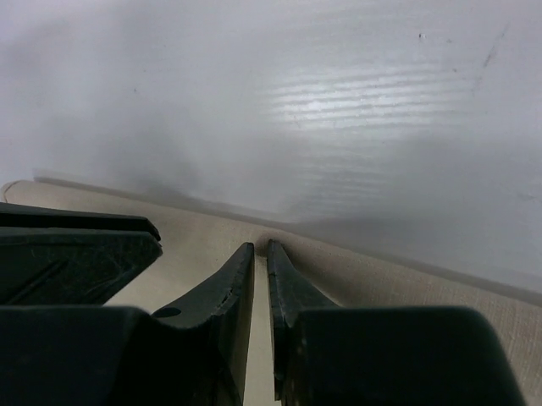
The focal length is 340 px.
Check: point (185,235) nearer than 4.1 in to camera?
No

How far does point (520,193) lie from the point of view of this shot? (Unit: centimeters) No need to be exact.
10

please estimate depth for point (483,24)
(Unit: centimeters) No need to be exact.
10

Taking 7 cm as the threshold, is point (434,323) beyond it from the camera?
No

